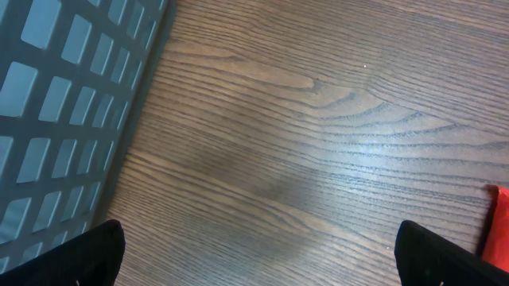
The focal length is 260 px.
To grasp the grey basket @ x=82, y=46, the jaws have to slide left.
The along-axis distance from the fingertips to the grey basket works out to 8.9 cm.
In this camera frame, the fingers aim at the grey basket once they move up.
